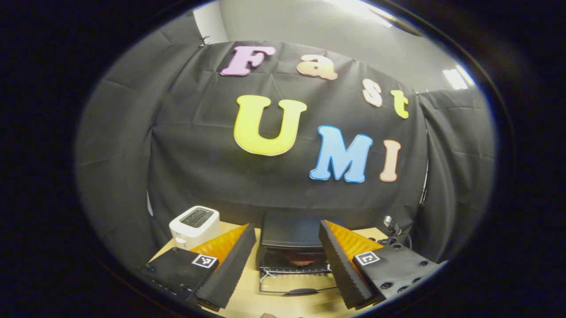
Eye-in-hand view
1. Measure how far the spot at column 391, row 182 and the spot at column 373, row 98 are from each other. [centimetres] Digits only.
68.9
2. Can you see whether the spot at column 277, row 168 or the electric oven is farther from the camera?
spot at column 277, row 168
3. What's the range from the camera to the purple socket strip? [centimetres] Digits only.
not in this picture
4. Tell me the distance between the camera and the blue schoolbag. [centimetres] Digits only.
can't see any blue schoolbag
